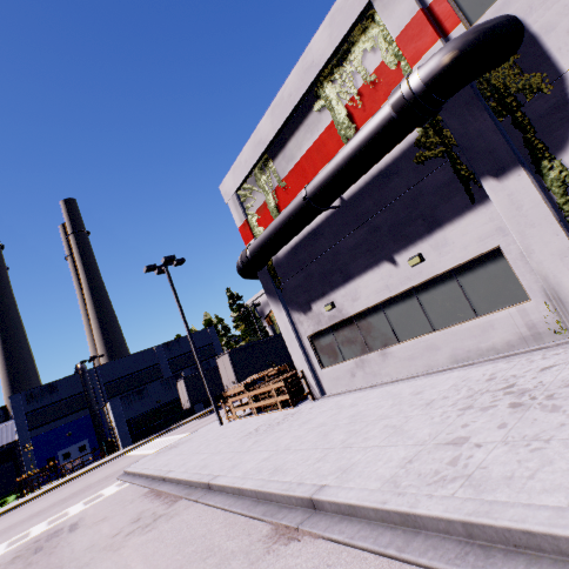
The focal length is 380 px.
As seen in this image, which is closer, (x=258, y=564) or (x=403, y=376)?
(x=258, y=564)

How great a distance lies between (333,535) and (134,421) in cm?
4166

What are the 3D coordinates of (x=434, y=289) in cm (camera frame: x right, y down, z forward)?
(441, 10, 1093)

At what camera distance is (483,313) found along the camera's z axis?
994 cm

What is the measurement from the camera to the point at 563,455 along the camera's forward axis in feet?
13.7

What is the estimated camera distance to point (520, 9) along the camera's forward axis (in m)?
7.27

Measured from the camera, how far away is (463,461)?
16.7 feet

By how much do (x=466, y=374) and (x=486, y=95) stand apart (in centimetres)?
655

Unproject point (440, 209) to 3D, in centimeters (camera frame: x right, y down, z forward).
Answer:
(426, -207, 996)

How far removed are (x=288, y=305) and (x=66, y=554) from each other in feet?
34.4

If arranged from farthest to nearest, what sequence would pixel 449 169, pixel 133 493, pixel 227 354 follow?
pixel 227 354 → pixel 133 493 → pixel 449 169

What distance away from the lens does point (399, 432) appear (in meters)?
7.32

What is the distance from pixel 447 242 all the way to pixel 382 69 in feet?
17.3

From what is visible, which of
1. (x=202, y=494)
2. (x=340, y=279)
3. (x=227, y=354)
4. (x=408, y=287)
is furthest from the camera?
(x=227, y=354)

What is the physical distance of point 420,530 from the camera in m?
4.47

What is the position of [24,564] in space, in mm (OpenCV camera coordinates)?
(-7550, 8059, 12111)

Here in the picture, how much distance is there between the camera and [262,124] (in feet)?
48.2

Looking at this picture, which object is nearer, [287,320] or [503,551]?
[503,551]

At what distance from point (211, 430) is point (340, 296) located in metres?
12.1

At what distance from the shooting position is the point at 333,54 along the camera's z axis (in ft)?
36.7

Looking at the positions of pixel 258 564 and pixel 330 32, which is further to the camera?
pixel 330 32

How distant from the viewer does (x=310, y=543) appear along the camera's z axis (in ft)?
18.1

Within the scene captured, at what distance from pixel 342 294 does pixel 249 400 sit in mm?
8678
